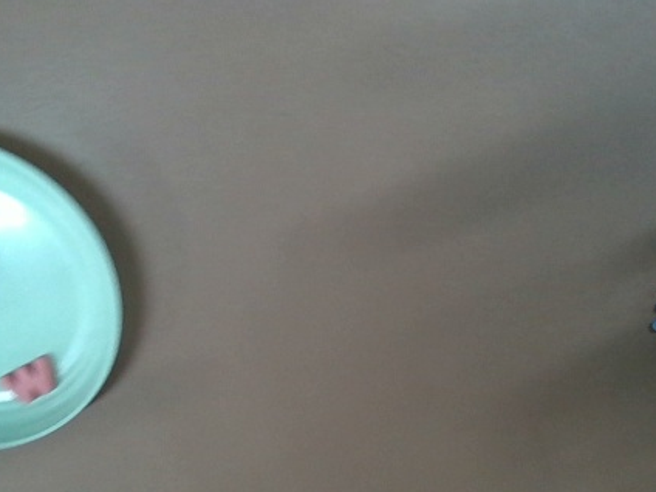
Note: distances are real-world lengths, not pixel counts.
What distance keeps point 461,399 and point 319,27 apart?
262mm

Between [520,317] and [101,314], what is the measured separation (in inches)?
10.85

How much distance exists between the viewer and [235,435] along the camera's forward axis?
0.411 m

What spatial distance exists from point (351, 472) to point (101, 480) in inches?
7.12

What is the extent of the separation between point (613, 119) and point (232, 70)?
234 mm

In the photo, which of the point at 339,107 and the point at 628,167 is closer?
the point at 339,107

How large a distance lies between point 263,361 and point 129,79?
19.4 cm

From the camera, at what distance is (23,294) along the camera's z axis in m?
0.371

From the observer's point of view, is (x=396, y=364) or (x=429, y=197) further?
(x=396, y=364)

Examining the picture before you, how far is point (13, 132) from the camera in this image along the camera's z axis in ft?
1.159

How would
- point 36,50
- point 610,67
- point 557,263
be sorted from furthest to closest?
point 557,263, point 610,67, point 36,50

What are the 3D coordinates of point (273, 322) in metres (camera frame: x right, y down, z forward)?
(-0.036, 0.051, 0.394)

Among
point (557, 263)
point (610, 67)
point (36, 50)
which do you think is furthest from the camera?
point (557, 263)

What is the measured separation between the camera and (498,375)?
0.417m

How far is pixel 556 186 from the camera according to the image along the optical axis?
39.0 cm

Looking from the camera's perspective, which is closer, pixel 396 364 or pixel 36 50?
pixel 36 50

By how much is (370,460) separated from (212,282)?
6.84 inches

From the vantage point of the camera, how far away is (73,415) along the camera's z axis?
14.46 inches

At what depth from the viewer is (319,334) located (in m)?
0.399

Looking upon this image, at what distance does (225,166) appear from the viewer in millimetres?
369

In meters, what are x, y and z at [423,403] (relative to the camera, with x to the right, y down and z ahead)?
(0.067, 0.111, 0.418)

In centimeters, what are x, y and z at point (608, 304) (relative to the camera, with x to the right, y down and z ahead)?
(19.2, 4.0, 41.2)

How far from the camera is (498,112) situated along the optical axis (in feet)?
1.232
